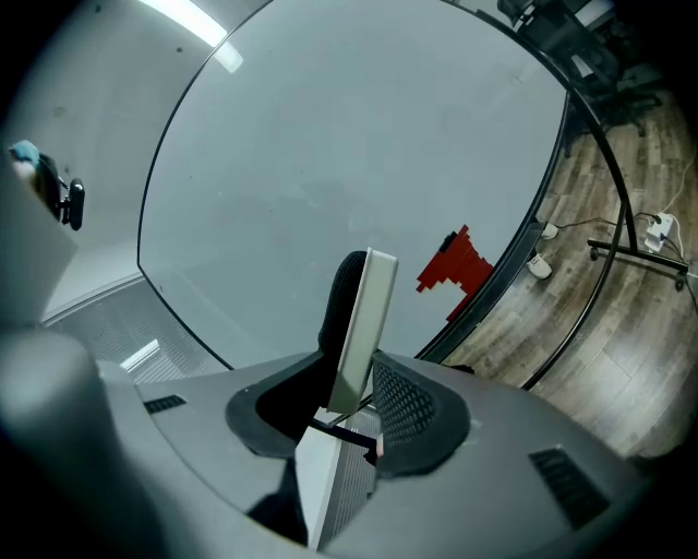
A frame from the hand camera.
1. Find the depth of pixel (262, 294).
26 centimetres.
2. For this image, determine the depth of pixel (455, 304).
23 centimetres.
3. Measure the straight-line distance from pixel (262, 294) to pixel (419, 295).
25 centimetres.
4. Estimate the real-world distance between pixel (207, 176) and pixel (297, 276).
26 centimetres.
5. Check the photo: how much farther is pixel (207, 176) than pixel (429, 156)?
4 centimetres.
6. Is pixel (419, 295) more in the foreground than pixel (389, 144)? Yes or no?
No.
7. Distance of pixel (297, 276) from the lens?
24 centimetres.
